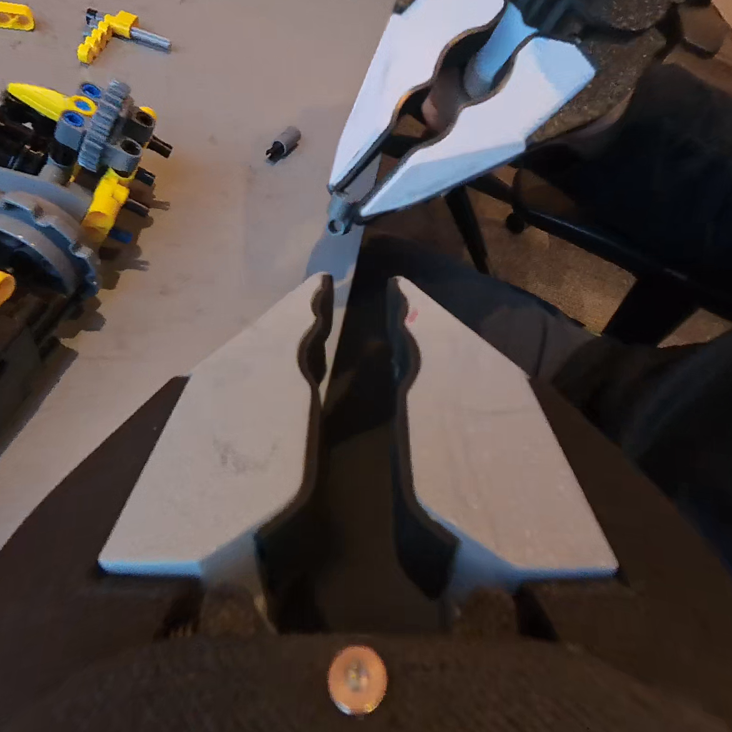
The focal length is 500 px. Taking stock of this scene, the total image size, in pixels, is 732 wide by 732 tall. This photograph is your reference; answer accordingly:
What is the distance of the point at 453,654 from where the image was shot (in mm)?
54

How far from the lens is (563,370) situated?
332 millimetres

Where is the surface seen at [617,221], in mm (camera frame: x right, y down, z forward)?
(176, -104, 346)

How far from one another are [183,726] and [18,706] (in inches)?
0.75

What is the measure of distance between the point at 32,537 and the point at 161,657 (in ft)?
0.094

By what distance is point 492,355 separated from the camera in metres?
0.101

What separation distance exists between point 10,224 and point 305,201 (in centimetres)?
12.0

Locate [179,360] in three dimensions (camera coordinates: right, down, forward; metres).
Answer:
(-0.061, -0.003, 0.165)

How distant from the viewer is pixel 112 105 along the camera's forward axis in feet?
0.464

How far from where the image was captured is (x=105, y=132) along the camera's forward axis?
143 mm

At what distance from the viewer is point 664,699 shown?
0.055m

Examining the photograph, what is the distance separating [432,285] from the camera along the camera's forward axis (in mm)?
341

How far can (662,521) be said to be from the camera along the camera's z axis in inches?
2.82
